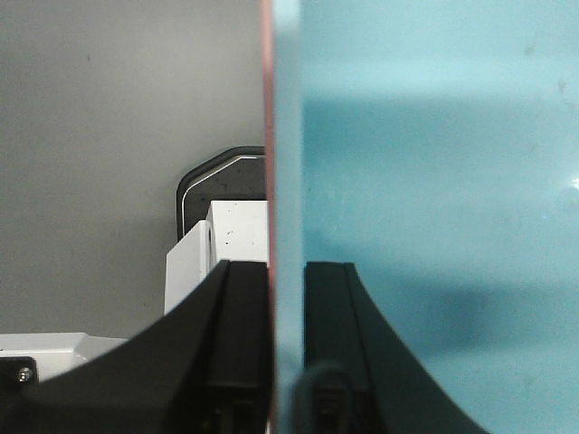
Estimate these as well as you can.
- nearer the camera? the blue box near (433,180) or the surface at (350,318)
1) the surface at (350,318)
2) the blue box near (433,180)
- 1
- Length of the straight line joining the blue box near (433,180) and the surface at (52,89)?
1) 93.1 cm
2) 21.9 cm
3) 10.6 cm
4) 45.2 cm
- 1
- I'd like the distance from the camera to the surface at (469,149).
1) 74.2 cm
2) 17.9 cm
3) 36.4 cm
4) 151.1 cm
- 2
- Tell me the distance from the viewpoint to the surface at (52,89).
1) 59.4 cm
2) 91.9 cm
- 2
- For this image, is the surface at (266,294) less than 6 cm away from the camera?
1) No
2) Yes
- 1
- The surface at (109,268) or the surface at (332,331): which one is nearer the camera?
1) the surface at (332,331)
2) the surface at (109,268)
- 1
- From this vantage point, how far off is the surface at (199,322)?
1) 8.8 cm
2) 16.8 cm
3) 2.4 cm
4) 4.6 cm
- 1
